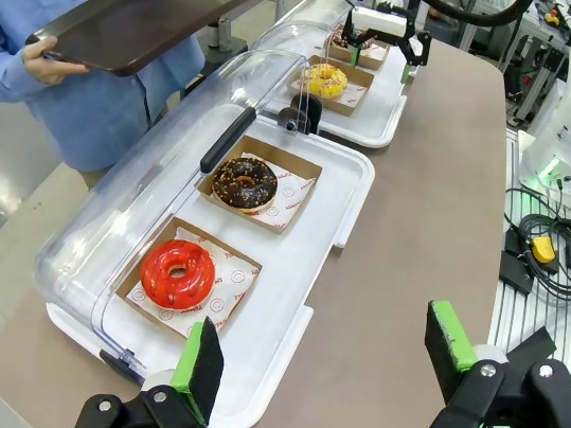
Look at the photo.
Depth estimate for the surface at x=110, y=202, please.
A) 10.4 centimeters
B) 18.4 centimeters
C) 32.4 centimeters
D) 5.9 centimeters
C) 32.4 centimeters
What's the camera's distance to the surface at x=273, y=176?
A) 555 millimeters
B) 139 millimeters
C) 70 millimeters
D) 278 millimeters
A) 555 millimeters
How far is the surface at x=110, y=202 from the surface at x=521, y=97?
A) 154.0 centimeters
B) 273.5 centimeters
B) 273.5 centimeters
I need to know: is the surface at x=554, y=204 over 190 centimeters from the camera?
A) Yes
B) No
B) No
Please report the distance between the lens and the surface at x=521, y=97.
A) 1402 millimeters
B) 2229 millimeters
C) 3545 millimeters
B) 2229 millimeters
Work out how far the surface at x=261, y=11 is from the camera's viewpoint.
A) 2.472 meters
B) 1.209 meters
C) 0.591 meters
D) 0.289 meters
A) 2.472 meters
